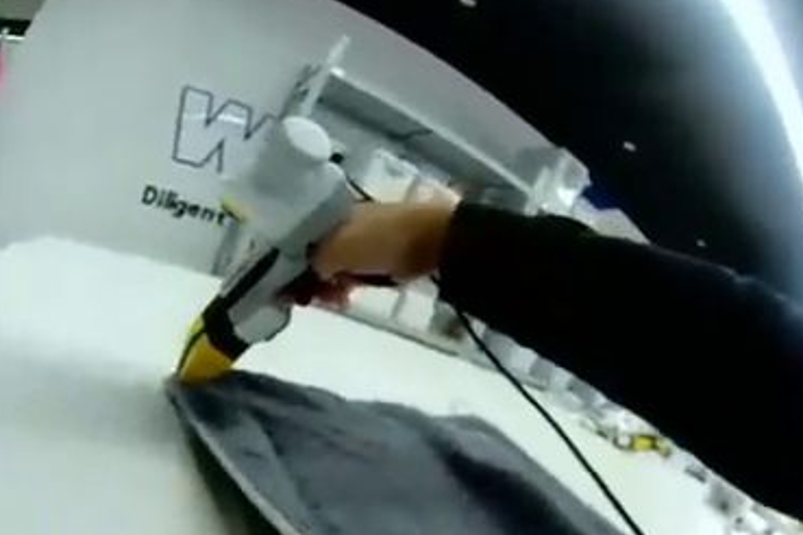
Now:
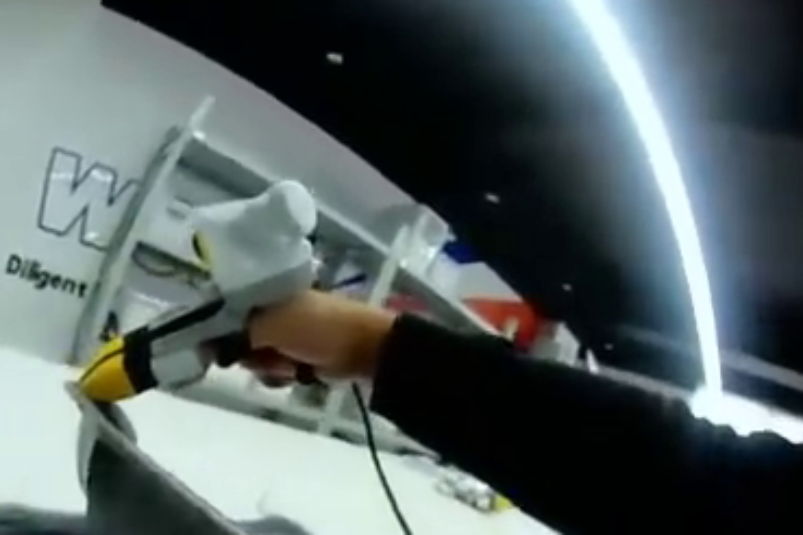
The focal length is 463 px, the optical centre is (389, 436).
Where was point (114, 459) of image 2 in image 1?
moved
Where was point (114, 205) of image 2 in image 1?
[251, 139]
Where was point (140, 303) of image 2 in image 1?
hidden
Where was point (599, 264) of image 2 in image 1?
[733, 221]
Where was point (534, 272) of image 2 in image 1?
[669, 224]
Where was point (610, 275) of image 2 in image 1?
[743, 234]
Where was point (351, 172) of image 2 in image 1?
[488, 113]
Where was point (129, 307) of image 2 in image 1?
hidden
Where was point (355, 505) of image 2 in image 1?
[519, 423]
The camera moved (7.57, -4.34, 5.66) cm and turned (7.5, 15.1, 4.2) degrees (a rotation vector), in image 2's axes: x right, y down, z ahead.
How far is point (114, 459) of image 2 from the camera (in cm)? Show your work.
In image 1: it moved, so can't triangulate
Depth ≈ 24.7 cm
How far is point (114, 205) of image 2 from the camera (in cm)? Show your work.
In image 1: (251, 139)
Lens distortion: too large to triangulate
Depth ≈ 201.1 cm
